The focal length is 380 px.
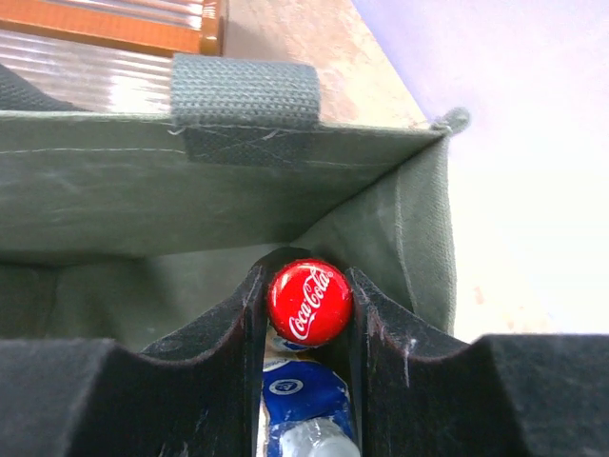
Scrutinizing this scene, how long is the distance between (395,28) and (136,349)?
45.5cm

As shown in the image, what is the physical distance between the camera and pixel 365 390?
9.1 cm

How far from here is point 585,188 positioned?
35.4cm

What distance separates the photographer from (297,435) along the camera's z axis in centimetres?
15.8

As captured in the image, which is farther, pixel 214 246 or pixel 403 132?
pixel 214 246

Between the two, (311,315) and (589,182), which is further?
(589,182)

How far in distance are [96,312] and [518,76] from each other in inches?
18.09

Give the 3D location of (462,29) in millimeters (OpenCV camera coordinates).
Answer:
(152, -204, 370)

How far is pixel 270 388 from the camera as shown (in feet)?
0.58

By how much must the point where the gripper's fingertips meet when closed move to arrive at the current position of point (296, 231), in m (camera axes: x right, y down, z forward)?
(-0.011, -0.017, 0.175)

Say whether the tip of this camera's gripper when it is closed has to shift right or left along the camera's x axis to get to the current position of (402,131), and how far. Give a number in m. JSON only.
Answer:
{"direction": "right", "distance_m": 0.031}

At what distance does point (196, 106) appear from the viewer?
0.10m

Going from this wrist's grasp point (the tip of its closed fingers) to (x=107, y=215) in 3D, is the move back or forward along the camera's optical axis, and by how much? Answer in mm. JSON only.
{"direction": "forward", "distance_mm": 54}

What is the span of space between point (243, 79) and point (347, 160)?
0.06m

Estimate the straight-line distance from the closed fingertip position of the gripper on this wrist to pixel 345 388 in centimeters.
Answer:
6.5

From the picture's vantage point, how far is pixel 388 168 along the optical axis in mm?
154

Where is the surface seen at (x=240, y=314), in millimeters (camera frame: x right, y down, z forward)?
(-18, 21, 95)

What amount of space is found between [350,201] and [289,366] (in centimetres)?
9.4

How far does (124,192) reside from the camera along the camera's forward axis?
0.551 ft

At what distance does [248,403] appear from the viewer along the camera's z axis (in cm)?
9.1

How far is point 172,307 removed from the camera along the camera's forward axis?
1.212ft

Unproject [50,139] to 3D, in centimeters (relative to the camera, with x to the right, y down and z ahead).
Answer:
(-7.8, -2.8, 11.1)

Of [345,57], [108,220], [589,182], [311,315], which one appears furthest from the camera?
[345,57]

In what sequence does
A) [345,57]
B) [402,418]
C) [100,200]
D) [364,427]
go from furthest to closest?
[345,57] > [100,200] > [364,427] > [402,418]

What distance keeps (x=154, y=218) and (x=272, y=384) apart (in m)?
0.12

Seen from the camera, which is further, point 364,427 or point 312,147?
point 312,147

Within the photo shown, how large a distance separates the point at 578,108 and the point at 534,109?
0.129 ft
